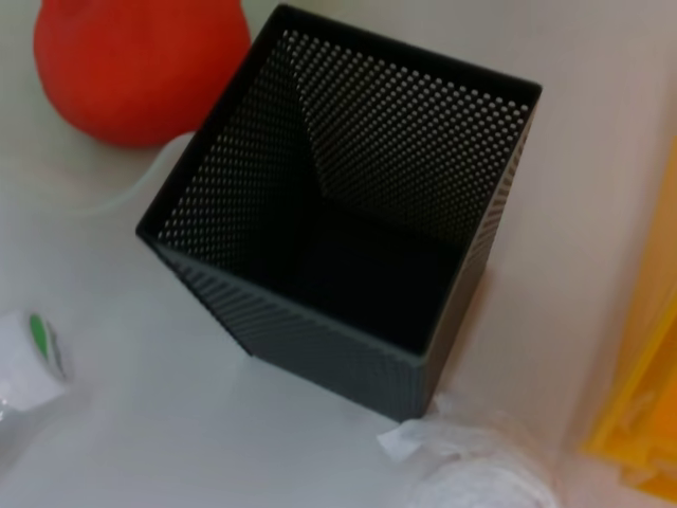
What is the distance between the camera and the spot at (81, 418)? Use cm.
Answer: ~24.2 centimetres
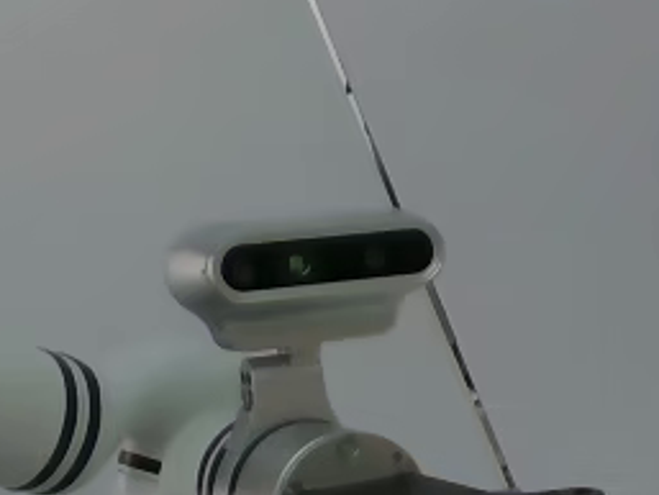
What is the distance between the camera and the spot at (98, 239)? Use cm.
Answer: ~89.1 centimetres
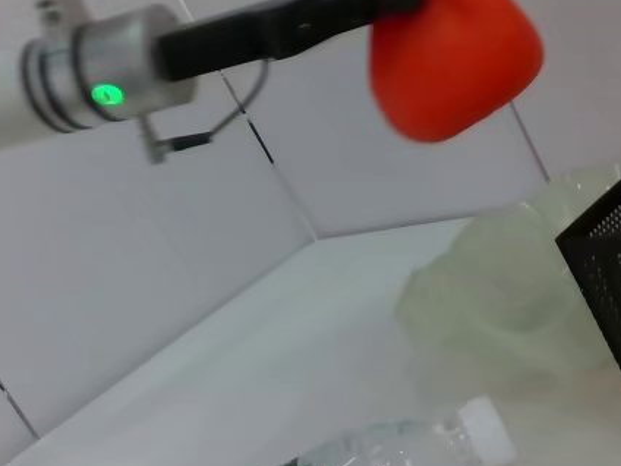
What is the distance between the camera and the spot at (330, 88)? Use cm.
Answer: ~93.8 centimetres
